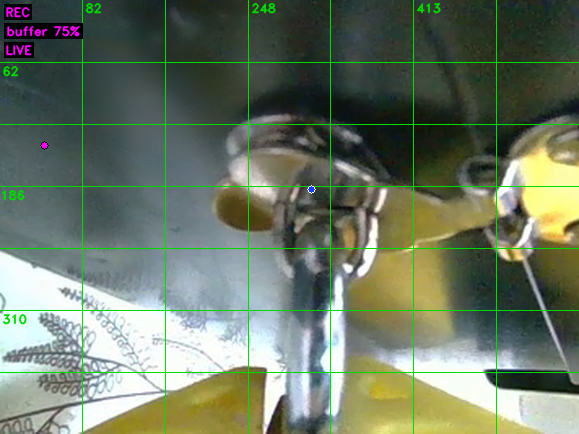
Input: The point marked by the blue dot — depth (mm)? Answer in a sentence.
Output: Seen from the camera, the point marked by the blue dot lies at a depth of 61 mm.
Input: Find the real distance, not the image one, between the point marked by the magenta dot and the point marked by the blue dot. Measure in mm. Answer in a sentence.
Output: distance from the point marked by the magenta dot to the point marked by the blue dot is roughly 30 mm
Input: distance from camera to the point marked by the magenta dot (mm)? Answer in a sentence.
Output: The depth at the point marked by the magenta dot is 67 mm.
